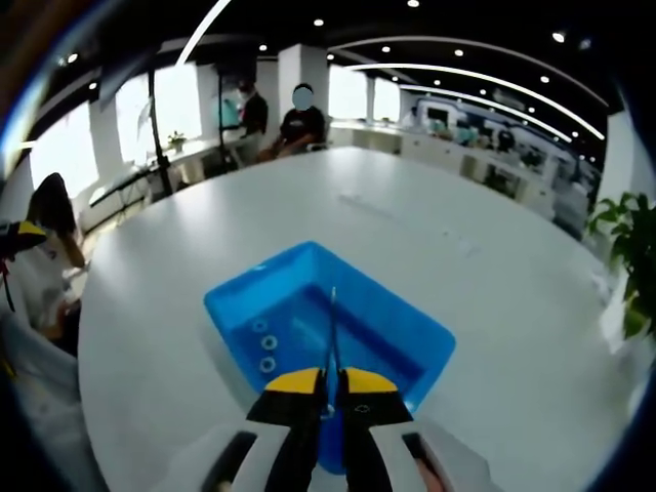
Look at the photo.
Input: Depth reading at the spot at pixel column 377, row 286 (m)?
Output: 0.176 m
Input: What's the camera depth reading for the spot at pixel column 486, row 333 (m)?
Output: 0.193 m
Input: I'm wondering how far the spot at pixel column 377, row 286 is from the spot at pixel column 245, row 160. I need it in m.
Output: 2.252 m
